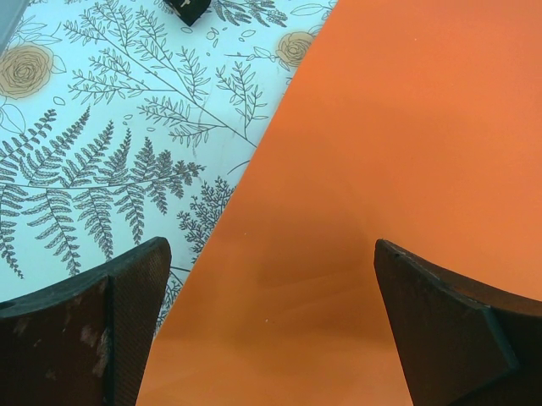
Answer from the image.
To center on the orange sheet at column 403, row 137, the arm must translate right.
The fingertips would come level with the orange sheet at column 403, row 137 after a forward move of 6 centimeters.
